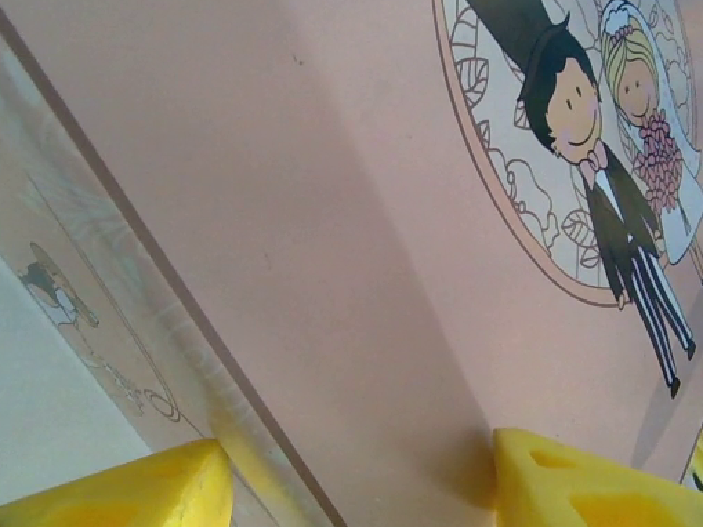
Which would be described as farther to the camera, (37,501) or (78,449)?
(78,449)

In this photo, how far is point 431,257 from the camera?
0.087 metres

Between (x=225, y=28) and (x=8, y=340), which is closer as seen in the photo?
(x=225, y=28)

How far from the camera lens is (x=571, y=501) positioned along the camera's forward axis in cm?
6.9

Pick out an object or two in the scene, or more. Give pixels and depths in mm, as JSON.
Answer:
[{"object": "pink tin", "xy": [318, 181], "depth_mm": 76}]

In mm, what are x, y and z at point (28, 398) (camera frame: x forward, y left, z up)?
(121, 73, -31)

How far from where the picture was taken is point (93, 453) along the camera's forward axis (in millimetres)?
129

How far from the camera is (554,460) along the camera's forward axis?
0.263 feet

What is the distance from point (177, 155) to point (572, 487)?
2.60 inches

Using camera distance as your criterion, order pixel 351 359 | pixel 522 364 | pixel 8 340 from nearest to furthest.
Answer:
pixel 351 359
pixel 522 364
pixel 8 340

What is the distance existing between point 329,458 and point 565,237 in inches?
2.52

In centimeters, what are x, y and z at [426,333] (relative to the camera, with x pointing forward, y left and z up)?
(8.7, -1.2, -1.1)

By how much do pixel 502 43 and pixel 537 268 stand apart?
1.65 inches

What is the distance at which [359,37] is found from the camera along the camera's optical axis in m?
0.080

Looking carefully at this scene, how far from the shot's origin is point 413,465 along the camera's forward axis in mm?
85

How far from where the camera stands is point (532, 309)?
10.1cm

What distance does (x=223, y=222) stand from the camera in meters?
0.068

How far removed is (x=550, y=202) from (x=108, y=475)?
89 millimetres
